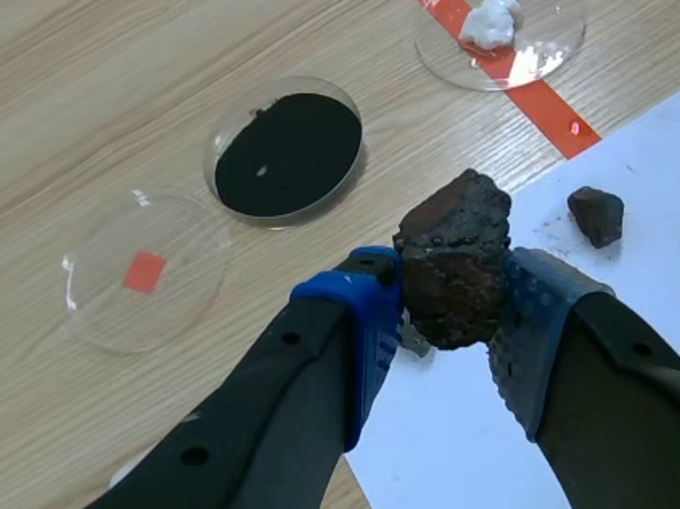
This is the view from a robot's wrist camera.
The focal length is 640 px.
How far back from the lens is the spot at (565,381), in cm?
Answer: Approximately 10.9 cm.
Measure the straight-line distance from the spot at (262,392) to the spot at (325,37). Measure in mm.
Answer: roughly 322 mm
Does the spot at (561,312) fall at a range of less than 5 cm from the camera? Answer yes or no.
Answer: No
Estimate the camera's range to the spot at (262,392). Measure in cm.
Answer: About 8.9 cm.
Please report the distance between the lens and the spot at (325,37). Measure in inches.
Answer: The camera is 14.8 in from the spot at (325,37).
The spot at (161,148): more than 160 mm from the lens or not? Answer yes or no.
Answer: Yes
